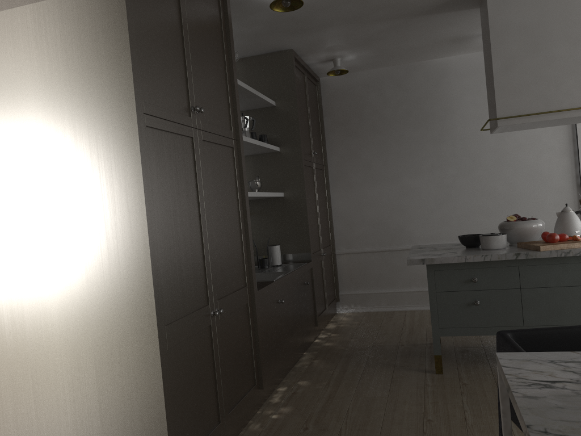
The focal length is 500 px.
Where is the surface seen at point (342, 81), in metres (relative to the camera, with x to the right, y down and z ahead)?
(0.52, -1.36, 5.01)

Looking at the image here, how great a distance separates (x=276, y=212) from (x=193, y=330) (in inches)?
84.6

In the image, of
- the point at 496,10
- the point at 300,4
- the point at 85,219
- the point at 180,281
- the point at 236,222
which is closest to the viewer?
the point at 85,219

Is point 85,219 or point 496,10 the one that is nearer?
point 85,219

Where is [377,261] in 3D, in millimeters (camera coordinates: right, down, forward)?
(858, 431, 4990)

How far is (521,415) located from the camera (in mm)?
1118

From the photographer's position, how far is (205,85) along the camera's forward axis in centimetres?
243

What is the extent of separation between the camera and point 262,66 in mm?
4126

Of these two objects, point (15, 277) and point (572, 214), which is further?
point (572, 214)

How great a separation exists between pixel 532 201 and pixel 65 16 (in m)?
4.13

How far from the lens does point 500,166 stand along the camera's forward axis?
15.3ft

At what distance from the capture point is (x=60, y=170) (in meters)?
1.87

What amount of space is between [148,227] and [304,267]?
7.12 feet

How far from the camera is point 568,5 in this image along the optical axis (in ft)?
9.97

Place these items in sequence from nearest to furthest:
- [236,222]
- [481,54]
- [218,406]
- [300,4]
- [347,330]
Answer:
[218,406], [236,222], [300,4], [347,330], [481,54]

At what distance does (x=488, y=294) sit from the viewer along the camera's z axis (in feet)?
9.75

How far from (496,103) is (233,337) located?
216cm

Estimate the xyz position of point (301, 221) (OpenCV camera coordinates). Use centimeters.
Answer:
(9, 3, 410)

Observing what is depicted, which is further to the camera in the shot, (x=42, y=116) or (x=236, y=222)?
(x=236, y=222)

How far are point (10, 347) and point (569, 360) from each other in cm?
196

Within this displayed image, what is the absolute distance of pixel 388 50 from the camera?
4347 millimetres

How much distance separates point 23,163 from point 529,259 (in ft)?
8.63

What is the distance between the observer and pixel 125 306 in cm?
182
